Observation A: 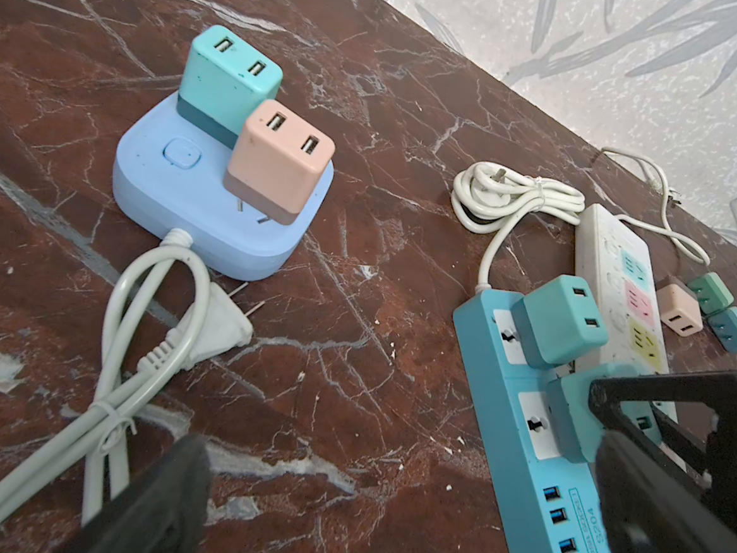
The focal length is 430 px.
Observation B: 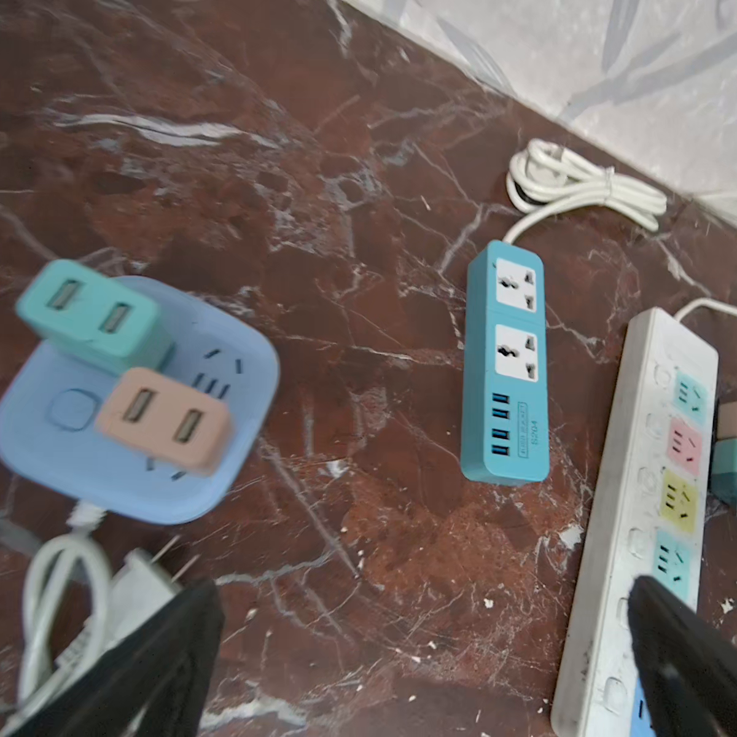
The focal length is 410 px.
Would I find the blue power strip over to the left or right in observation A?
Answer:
right
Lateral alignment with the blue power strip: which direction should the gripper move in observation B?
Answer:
right
